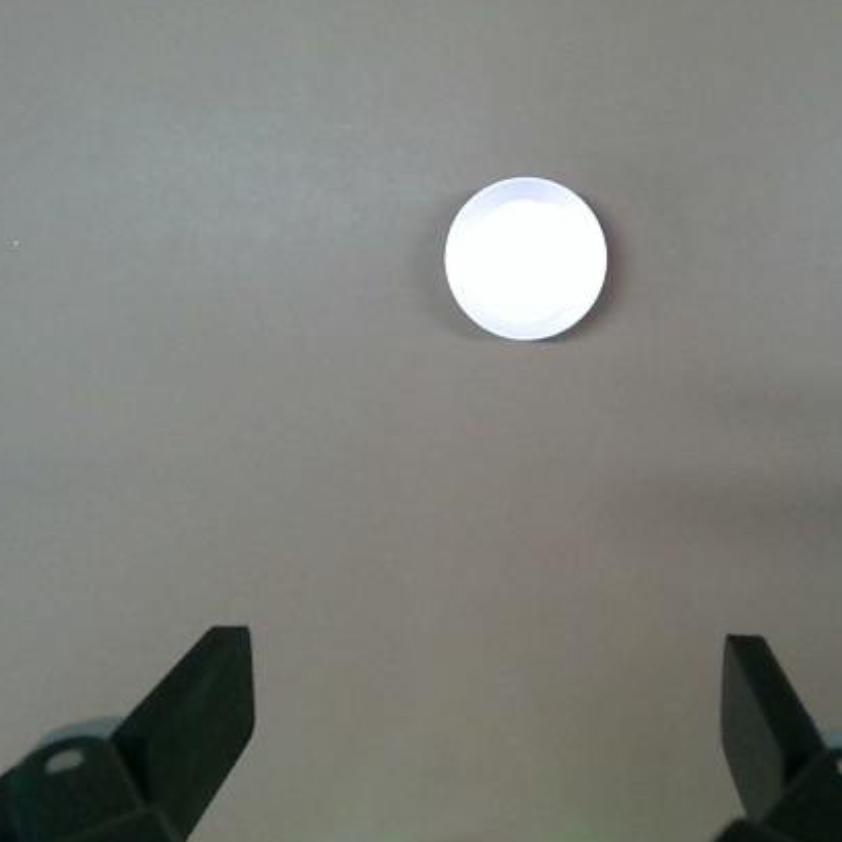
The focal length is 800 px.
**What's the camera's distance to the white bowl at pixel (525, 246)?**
628 mm

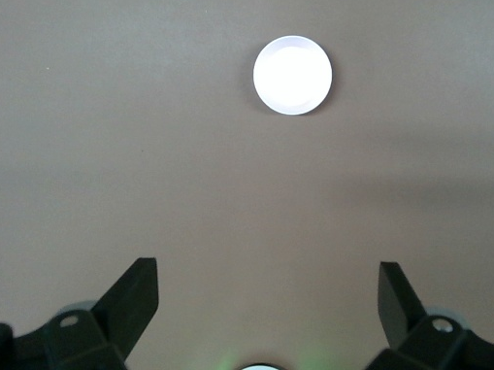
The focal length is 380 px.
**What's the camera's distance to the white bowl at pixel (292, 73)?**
609 mm

